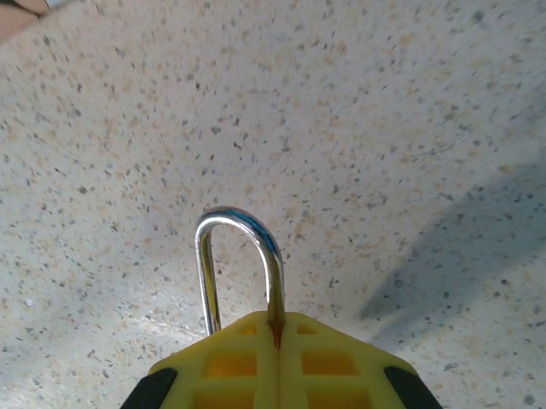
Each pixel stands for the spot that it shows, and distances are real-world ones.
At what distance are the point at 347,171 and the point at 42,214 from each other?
146 millimetres

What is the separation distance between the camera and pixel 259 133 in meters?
0.140

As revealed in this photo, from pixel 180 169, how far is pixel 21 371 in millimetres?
130

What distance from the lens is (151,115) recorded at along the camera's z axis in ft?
0.491

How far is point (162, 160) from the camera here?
149 mm

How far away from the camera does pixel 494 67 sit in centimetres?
12.4

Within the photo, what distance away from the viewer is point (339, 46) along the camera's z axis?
13.4 cm

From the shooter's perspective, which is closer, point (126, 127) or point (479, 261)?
point (479, 261)

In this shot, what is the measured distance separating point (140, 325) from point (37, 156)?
9.6cm

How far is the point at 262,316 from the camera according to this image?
8.7cm

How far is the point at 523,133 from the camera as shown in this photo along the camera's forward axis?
122 mm

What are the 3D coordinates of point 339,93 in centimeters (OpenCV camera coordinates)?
(2.6, -4.6, 13.4)

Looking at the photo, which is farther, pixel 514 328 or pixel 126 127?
pixel 126 127

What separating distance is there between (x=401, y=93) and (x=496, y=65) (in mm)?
35

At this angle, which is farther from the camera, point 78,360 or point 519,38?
point 78,360

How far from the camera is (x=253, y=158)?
14.1 centimetres

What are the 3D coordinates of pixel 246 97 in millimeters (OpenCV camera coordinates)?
(-12, -47, 141)

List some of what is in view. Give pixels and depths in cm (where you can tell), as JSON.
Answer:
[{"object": "bare table", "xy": [384, 102], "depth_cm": 13.1}, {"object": "padlock", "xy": [232, 215]}]
